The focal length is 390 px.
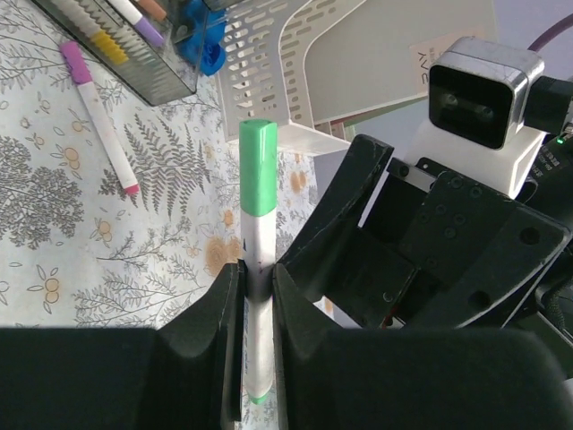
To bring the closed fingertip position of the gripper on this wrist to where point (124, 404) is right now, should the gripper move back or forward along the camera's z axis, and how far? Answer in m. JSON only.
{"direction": "back", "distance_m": 0.116}

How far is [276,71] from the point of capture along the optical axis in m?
0.447

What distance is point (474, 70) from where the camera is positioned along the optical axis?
170 mm

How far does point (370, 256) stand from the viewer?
0.722 feet

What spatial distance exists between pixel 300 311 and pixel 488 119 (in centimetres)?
14.0

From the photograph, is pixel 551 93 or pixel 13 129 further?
pixel 13 129

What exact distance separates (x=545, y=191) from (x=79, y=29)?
339 mm

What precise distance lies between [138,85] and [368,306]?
268 millimetres

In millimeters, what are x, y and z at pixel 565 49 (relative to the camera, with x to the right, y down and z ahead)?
(464, -276, 670)

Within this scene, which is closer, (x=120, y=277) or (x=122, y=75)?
(x=120, y=277)

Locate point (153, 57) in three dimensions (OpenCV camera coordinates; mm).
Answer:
(-108, -128, 306)

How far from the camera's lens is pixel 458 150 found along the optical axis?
200mm

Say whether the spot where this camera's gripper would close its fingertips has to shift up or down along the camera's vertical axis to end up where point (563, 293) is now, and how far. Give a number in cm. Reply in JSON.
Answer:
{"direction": "down", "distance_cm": 3.1}

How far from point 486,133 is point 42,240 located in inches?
10.59

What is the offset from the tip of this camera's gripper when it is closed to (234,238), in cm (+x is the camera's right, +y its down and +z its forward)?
(-5.3, 0.9, 31.6)

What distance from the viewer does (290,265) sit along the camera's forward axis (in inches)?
7.54

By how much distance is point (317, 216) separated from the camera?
20.6cm

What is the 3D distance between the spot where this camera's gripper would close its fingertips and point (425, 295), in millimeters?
108

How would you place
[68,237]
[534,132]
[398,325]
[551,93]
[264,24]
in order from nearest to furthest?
[551,93] → [534,132] → [398,325] → [68,237] → [264,24]

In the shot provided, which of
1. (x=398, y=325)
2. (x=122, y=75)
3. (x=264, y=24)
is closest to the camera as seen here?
(x=398, y=325)

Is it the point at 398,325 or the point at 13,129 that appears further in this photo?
the point at 13,129

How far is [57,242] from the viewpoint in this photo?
25.5 centimetres

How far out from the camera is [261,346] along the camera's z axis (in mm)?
155

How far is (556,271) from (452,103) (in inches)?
5.39

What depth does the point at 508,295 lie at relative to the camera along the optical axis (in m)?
0.166

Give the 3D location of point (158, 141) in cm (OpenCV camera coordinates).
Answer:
(-12.4, -7.1, 36.6)

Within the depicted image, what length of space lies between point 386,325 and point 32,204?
23.4cm
